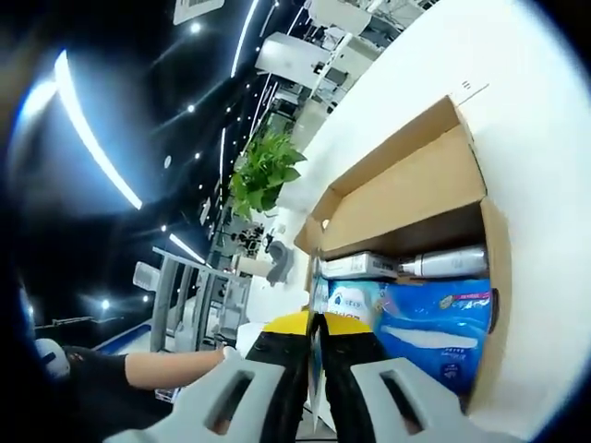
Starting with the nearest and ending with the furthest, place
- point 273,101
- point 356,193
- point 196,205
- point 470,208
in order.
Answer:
point 470,208 → point 356,193 → point 196,205 → point 273,101

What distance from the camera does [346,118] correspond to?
0.676 m

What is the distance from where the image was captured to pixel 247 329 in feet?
0.708

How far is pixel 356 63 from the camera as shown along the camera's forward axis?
206.4cm

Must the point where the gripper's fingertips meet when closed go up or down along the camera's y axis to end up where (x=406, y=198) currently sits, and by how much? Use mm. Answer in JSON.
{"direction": "up", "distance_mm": 84}

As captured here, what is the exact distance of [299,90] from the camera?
15.989 ft

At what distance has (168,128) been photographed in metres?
2.188

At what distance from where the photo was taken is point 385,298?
0.201 metres

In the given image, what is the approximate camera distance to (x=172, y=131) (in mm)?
2317

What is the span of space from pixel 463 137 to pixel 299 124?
19.599ft

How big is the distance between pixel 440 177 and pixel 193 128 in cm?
408.2

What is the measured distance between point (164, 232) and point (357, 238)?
13.355 ft

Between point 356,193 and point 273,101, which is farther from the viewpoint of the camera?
point 273,101

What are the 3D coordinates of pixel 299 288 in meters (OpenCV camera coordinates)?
(-0.037, 0.196, 0.582)

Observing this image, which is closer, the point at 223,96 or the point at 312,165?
the point at 312,165

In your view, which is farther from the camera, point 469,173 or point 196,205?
point 196,205

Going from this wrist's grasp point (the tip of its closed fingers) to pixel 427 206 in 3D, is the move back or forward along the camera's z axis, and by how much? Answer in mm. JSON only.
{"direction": "forward", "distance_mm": 21}

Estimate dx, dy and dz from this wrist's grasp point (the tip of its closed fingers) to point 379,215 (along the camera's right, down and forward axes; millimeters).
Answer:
(69, -67, 91)

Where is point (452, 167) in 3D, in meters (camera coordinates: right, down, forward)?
(0.136, -0.056, 0.146)

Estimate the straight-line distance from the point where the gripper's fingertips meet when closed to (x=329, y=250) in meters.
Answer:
0.159

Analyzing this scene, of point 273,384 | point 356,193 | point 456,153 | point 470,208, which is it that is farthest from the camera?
point 356,193

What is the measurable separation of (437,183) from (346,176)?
218 mm

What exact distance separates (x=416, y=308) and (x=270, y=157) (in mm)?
617

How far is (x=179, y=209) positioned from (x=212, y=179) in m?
1.581

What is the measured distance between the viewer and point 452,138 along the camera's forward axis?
0.564 feet

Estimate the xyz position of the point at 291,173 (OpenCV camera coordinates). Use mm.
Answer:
(-71, -183, 671)

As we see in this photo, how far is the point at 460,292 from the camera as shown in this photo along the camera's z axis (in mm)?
121
